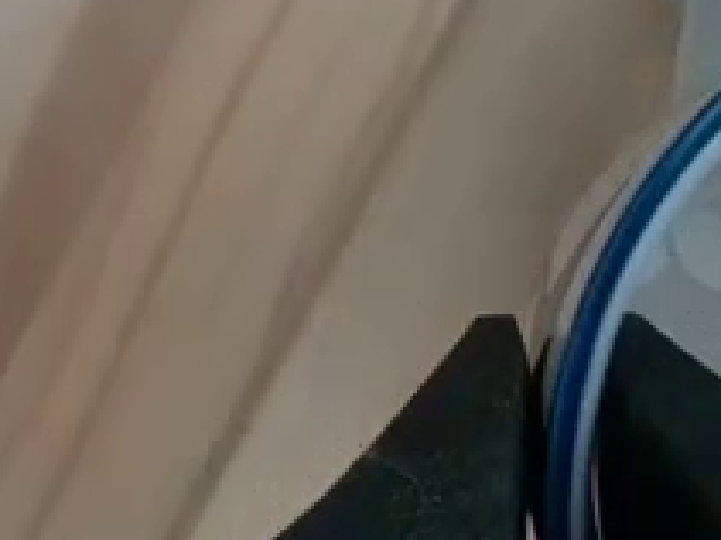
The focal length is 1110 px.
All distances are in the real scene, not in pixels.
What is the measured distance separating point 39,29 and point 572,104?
6.77 inches

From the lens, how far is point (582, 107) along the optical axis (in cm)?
20.2

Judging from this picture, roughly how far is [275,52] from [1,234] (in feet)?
0.305

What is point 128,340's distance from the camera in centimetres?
32.7

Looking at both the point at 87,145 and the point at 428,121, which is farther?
the point at 87,145

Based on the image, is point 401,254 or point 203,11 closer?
point 401,254

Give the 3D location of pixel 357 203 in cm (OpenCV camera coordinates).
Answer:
(0.0, -1.2, 19.3)

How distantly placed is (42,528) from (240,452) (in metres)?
0.159

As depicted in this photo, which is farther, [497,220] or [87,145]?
[87,145]

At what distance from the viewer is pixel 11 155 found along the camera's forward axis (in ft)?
1.023

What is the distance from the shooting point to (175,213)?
32.8 centimetres

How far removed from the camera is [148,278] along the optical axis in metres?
0.328

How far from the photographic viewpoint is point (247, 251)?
1.104 ft

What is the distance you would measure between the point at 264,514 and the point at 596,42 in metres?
0.103

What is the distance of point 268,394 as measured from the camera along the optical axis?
0.189 metres

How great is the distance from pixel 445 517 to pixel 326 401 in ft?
0.413

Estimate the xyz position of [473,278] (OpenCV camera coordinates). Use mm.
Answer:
(21, 1, 198)

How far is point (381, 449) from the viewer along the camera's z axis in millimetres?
78

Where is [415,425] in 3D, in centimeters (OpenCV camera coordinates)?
(0.4, 1.1, 8.1)

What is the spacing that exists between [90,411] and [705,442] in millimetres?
270

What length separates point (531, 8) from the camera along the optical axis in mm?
198
